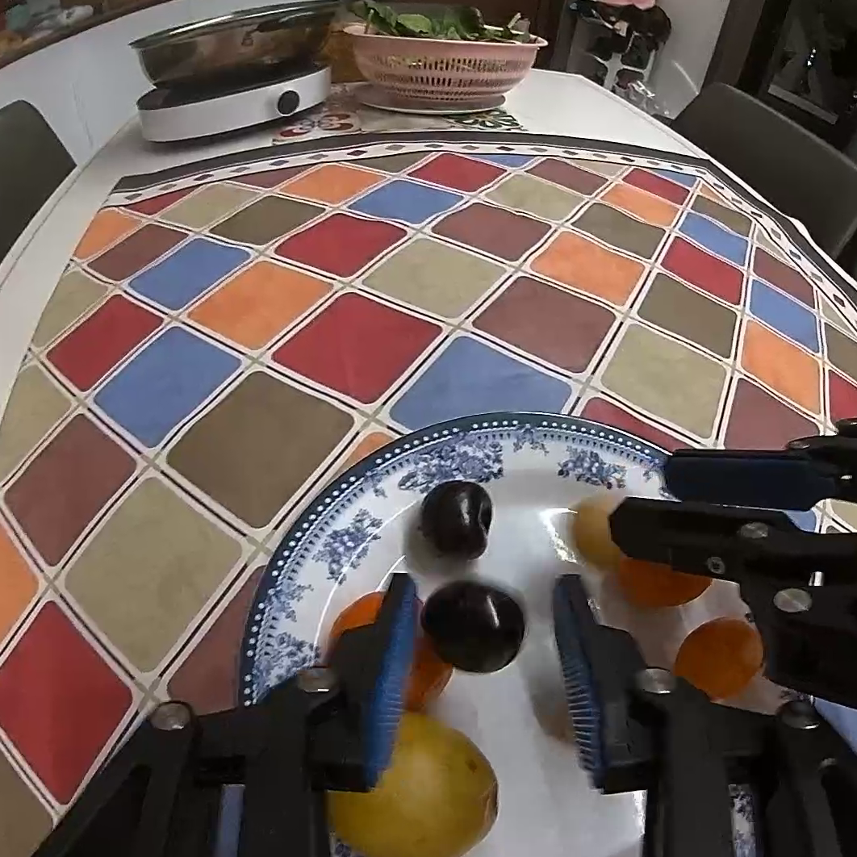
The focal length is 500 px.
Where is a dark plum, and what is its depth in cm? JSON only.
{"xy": [473, 627], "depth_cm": 10.9}
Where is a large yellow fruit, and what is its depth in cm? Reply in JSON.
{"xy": [415, 791], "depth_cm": 10.3}
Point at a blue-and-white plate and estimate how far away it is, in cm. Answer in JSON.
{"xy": [298, 561], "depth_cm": 16.8}
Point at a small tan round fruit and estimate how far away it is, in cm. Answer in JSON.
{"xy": [594, 533], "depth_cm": 19.1}
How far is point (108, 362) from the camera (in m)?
0.222
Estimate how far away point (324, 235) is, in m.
0.306
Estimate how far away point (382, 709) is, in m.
0.077
